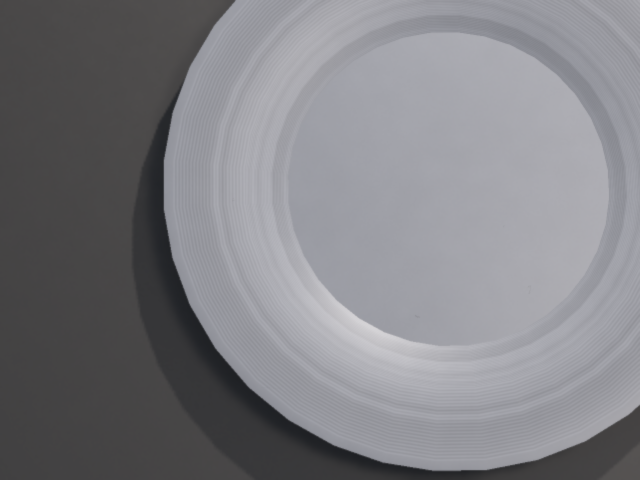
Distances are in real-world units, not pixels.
The vector from the spot at pixel (x=487, y=242) to the spot at pixel (x=441, y=152) has a length of 0.04 meters.
The vector from the spot at pixel (x=585, y=383) to the plate at pixel (x=418, y=219) has a length of 0.08 meters.
The vector from the spot at pixel (x=162, y=352) to the spot at pixel (x=521, y=271) has a length of 0.13 meters.
The vector from the spot at pixel (x=494, y=211) to the spot at pixel (x=417, y=103) has a length of 0.05 meters.
The depth of the plate at pixel (x=418, y=219) is 0.49 meters.
The camera's distance to the spot at pixel (x=417, y=103) comes out to 0.50 meters.
From where the picture was taken, the spot at pixel (x=487, y=242) is about 0.49 meters away.
